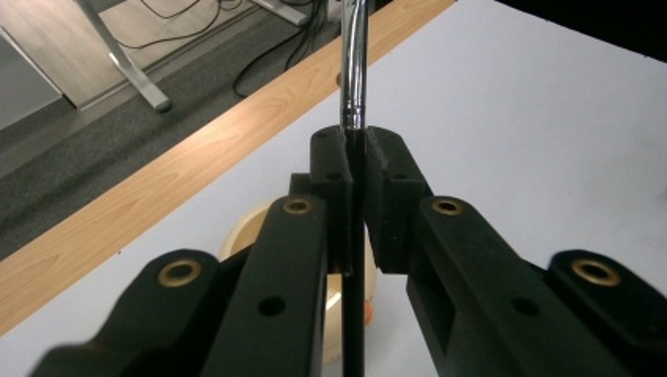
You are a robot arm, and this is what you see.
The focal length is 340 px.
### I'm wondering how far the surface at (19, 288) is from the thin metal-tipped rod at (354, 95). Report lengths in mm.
410 millimetres.

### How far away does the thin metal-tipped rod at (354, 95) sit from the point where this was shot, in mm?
117 millimetres.

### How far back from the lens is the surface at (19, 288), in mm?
337 millimetres.

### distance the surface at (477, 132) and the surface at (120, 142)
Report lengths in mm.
1340 millimetres.

